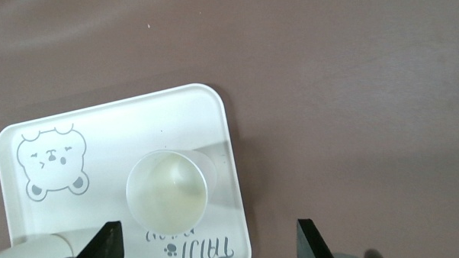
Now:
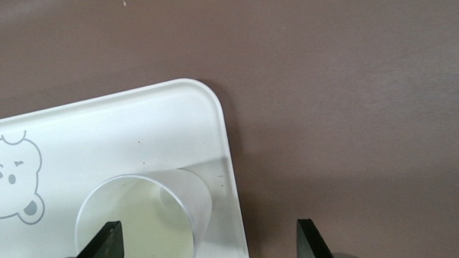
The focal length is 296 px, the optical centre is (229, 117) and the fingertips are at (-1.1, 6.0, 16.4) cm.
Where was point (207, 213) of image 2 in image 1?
[213, 183]
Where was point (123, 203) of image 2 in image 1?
[154, 174]
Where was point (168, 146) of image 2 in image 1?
[184, 133]
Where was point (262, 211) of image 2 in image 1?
[254, 180]
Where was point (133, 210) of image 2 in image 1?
[159, 179]
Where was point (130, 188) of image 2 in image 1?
[158, 163]
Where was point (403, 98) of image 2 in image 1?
[356, 97]
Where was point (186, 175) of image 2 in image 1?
[198, 154]
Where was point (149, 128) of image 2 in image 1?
[169, 120]
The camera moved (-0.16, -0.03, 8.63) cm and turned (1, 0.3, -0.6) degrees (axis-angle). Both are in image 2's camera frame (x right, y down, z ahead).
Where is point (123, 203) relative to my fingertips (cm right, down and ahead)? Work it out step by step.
Same point in image 1: (154, 174)
Lens distortion: small
With the camera's turn undone = (154, 174) rotated by (-1, -0.3, 0.6) degrees = (151, 179)
Parallax in x = 151 − 123 = 28 px
Pixels from centre = 151 − 229 = -78 px
Depth = (focal length × move right − pixels from centre × move ahead) / parallax = (296 × (-0.16) − (-78) × 8.63) / 28 = (-47.36 − (-673.14)) / 28 = 625.78 / 28 = 22.3 cm
Right of the camera = (x − centre x) × depth / focal length = (123 − 229) × 22.3 / 296 = -8.0 cm
Down from the camera = (y − centre y) × depth / focal length = (203 − 117) × 22.3 / 296 = 6.5 cm
Offset = (right, down, depth) − fingertips = (-8.0, 6.5, 22.3) − (-1.1, 6.0, 16.4) = (-6.9, 0.5, 5.9) cm
Between the fingers? no
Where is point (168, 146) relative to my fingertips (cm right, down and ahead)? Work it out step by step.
Same point in image 1: (184, 133)
Lens distortion: small
With the camera's turn undone = (184, 133) rotated by (-1, -0.3, 0.6) degrees = (182, 138)
Parallax in x = 182 − 168 = 14 px
Pixels from centre = 182 − 229 = -47 px
Depth = (focal length × move right − pixels from centre × move ahead) / parallax = (296 × (-0.16) − (-47) × 8.63) / 14 = (-47.36 − (-405.61)) / 14 = 358.25 / 14 = 25.6 cm
Right of the camera = (x − centre x) × depth / focal length = (168 − 229) × 25.6 / 296 = -5.3 cm
Down from the camera = (y − centre y) × depth / focal length = (146 − 117) × 25.6 / 296 = 2.5 cm
Offset = (right, down, depth) − fingertips = (-5.3, 2.5, 25.6) − (-1.1, 6.0, 16.4) = (-4.2, -3.5, 9.2) cm
Between the fingers? no
